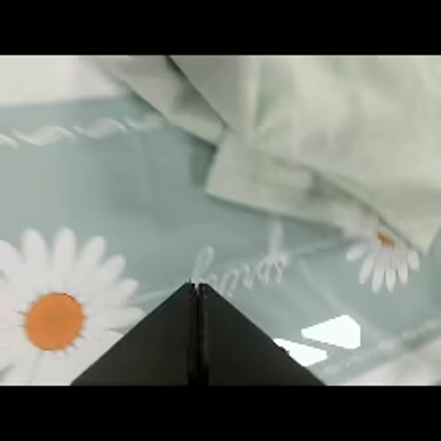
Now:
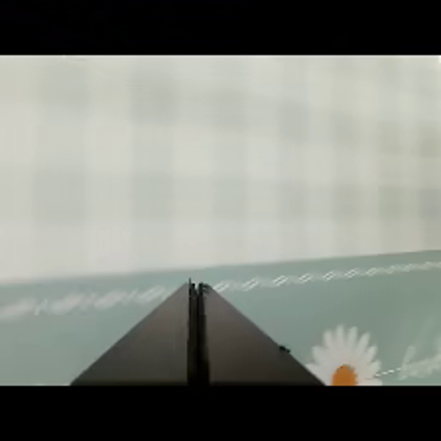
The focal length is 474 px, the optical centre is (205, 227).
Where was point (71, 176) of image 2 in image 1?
out of view
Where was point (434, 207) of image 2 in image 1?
out of view
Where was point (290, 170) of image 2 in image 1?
out of view
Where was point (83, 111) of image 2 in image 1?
out of view
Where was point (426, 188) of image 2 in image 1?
out of view
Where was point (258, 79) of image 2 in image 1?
out of view
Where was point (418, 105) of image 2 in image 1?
out of view
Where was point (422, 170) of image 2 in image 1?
out of view
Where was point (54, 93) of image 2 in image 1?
out of view
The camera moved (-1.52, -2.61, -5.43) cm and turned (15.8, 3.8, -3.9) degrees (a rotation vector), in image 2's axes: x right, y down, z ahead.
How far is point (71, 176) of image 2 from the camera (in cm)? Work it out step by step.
Match in image 1: out of view, so can't triangulate
Depth: about 34.3 cm
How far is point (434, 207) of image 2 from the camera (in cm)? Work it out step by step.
Match in image 1: out of view, so can't triangulate
Depth: about 57.5 cm
